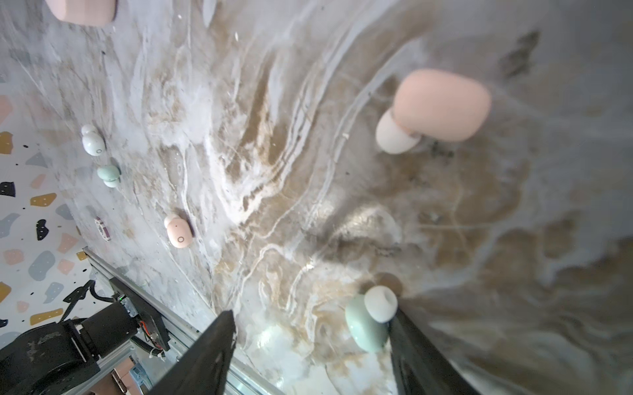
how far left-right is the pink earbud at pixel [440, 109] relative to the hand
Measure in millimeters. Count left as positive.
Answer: -32
